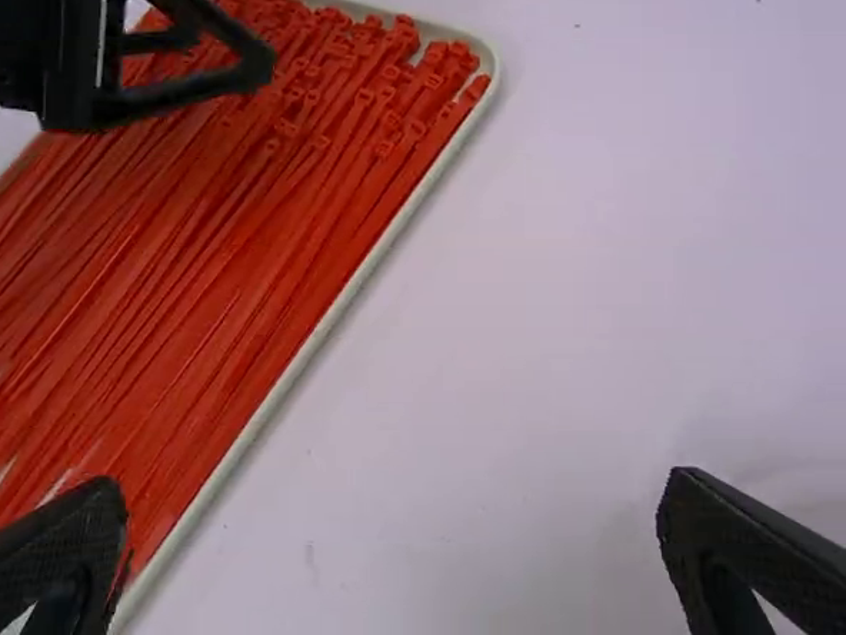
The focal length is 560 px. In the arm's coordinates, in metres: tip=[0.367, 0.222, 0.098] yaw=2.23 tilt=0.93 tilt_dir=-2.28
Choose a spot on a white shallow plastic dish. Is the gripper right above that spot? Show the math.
White shallow plastic dish: at (432, 30)
Going straight down, the gripper lands at: (491, 539)
Error right in the picture ≈ -0.009 m
Error up in the picture ≈ 0.258 m
Picture right, in the arm's axes = (cos(yaw), sin(yaw)) = (cos(2.23), sin(2.23)) = (-0.612, 0.790)
Picture up, in the arm's axes = (-sin(yaw), cos(yaw)) = (-0.790, -0.612)
Move = error right × picture right + error up × picture up = -0.009 × (-0.612, 0.790) + 0.258 × (-0.790, -0.612) = (-0.198, -0.165) m
New position = tip + move = (0.367, 0.222) + (-0.198, -0.165) = (0.169, 0.057) m
Length of the move = √((-0.198)² + (-0.165)²) = 0.258 m
Lined up (within 0.02 m)? 0.258 ≥ 0.02, so no
